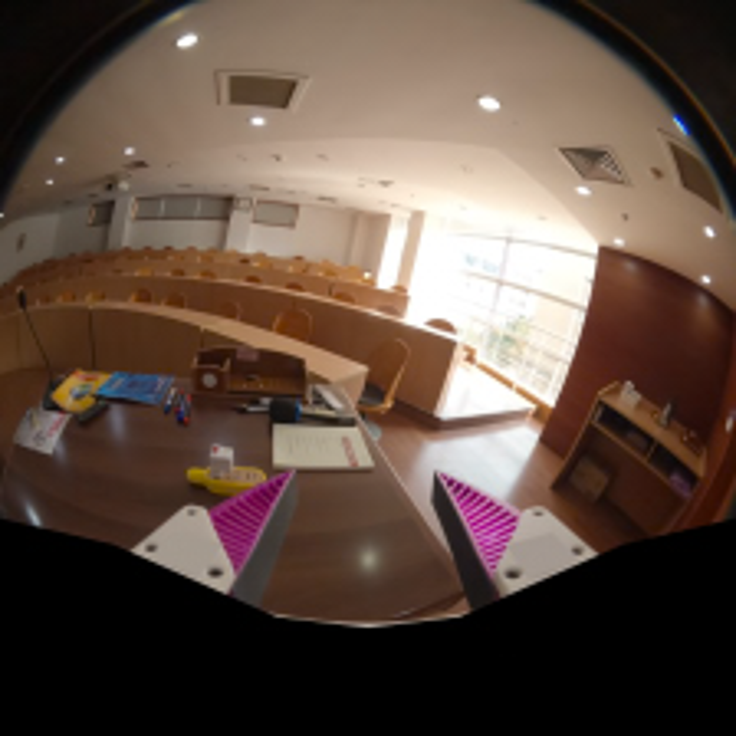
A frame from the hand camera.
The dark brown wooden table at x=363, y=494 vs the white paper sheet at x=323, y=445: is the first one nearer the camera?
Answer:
Yes.
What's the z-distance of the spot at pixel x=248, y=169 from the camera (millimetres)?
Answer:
3090
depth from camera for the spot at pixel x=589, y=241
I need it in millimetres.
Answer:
2414
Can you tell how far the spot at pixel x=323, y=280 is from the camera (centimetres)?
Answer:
404.1
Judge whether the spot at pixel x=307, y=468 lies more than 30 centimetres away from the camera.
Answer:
Yes.
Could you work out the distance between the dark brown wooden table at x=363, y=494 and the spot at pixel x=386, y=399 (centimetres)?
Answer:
173.5
